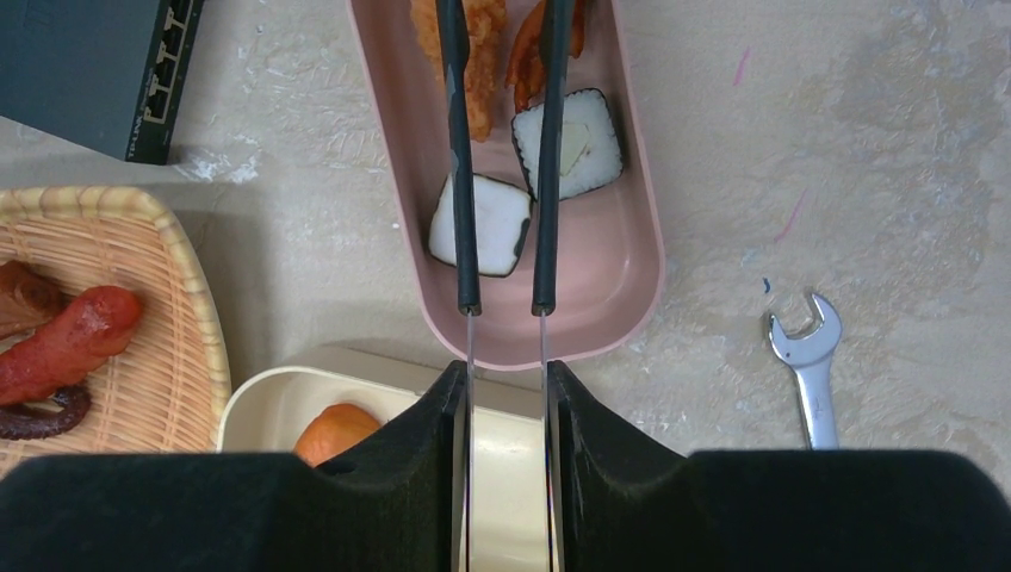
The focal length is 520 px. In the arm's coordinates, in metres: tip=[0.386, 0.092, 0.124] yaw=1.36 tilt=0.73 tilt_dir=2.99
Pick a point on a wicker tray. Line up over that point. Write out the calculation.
Wicker tray: at (95, 235)
Where the gripper would land: (521, 330)
Offset right in the picture ≈ -0.192 m
Offset up in the picture ≈ 0.045 m
Picture right, in the arm's axes = (cos(yaw), sin(yaw)) = (cos(1.36), sin(1.36)) = (0.209, 0.978)
Picture up, in the arm's axes = (-sin(yaw), cos(yaw)) = (-0.978, 0.209)
Move = offset right × picture right + offset up × picture up = -0.192 × (0.209, 0.978) + 0.045 × (-0.978, 0.209) = (-0.084, -0.178) m
New position = tip + move = (0.386, 0.092) + (-0.084, -0.178) = (0.302, -0.086) m
Length of the move = √((-0.084)² + (-0.178)²) = 0.197 m
Lined up to begin with (within 0.02 m)? 0.197 ≥ 0.02, so no
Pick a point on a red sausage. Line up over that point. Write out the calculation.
Red sausage: at (50, 360)
Where the gripper would land: (521, 330)
Offset right in the picture ≈ -0.212 m
Offset up in the picture ≈ -0.011 m
Picture right, in the arm's axes = (cos(yaw), sin(yaw)) = (cos(1.36), sin(1.36)) = (0.209, 0.978)
Picture up, in the arm's axes = (-sin(yaw), cos(yaw)) = (-0.978, 0.209)
Move = offset right × picture right + offset up × picture up = -0.212 × (0.209, 0.978) + (-0.011) × (-0.978, 0.209) = (-0.034, -0.210) m
New position = tip + move = (0.386, 0.092) + (-0.034, -0.210) = (0.352, -0.118) m
Length of the move = √((-0.034)² + (-0.210)²) = 0.213 m
Lined up to begin with (within 0.02 m)? 0.213 ≥ 0.02, so no
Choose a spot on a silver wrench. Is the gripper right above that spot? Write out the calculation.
Silver wrench: at (805, 350)
Where the gripper would land: (521, 330)
Offset right in the picture ≈ 0.137 m
Offset up in the picture ≈ -0.011 m
Picture right, in the arm's axes = (cos(yaw), sin(yaw)) = (cos(1.36), sin(1.36)) = (0.209, 0.978)
Picture up, in the arm's axes = (-sin(yaw), cos(yaw)) = (-0.978, 0.209)
Move = offset right × picture right + offset up × picture up = 0.137 × (0.209, 0.978) + (-0.011) × (-0.978, 0.209) = (0.039, 0.132) m
New position = tip + move = (0.386, 0.092) + (0.039, 0.132) = (0.425, 0.224) m
Length of the move = √(0.039² + 0.132²) = 0.138 m
Lined up (within 0.02 m)? 0.138 ≥ 0.02, so no
